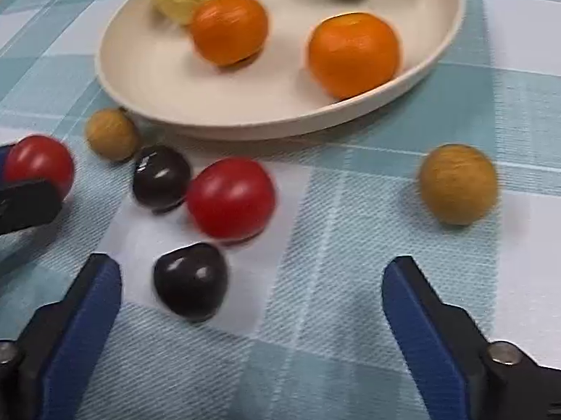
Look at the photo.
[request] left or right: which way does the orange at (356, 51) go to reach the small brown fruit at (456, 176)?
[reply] Right
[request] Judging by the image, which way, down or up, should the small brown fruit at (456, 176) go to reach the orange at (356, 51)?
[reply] Up
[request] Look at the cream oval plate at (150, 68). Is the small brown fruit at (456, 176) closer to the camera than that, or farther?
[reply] Closer
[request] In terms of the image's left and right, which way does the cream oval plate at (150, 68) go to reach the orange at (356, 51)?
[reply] Right
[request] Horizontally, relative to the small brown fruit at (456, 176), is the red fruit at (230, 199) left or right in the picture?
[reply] Left
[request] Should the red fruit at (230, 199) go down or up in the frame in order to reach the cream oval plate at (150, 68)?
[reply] Up
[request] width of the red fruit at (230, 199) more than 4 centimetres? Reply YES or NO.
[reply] NO
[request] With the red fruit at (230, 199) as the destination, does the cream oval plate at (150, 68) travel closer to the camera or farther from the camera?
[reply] Closer
